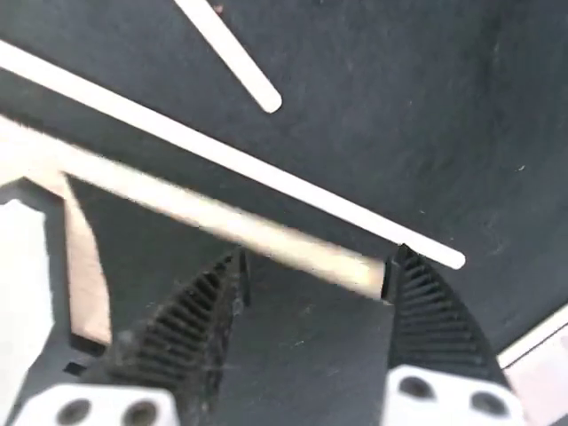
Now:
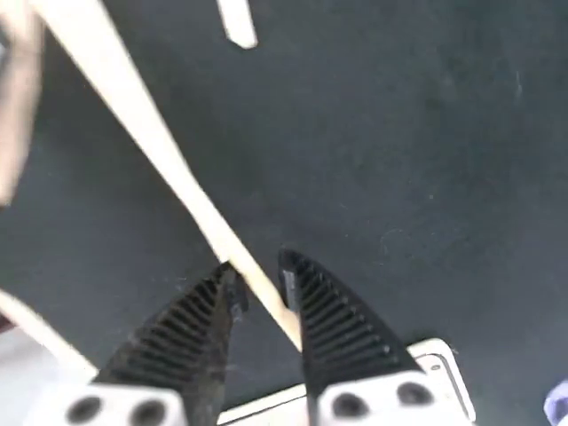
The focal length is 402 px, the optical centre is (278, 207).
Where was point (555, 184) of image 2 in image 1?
out of view
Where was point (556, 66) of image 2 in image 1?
out of view
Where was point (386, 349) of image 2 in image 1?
on the gripper
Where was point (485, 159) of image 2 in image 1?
out of view
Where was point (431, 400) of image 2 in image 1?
on the gripper
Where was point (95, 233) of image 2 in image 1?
hidden
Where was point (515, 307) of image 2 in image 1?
out of view
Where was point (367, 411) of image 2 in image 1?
on the gripper
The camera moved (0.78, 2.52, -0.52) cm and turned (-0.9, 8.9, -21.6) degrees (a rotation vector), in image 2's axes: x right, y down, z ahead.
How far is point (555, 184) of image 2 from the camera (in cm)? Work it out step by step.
Same point in image 1: out of view, so can't triangulate
Estimated depth ≈ 17.0 cm
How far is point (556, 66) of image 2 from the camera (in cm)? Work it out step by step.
Same point in image 1: out of view, so can't triangulate
Estimated depth ≈ 14.4 cm
